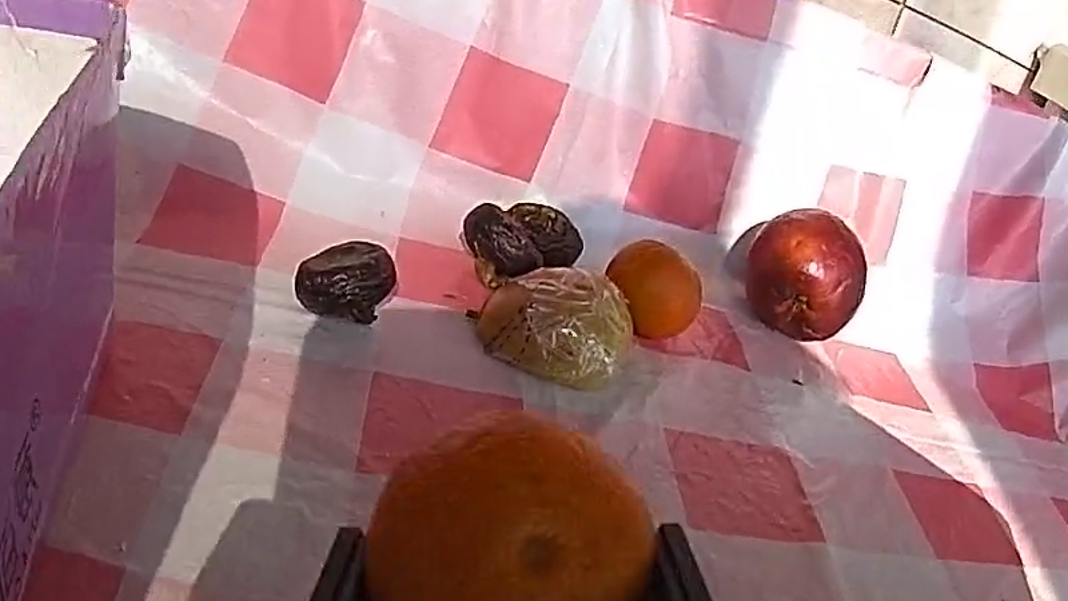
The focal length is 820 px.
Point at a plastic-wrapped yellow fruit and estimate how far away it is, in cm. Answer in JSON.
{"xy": [558, 322], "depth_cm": 31.4}
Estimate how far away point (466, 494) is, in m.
0.102
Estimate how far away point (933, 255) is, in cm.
45.1
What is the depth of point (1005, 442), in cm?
38.9
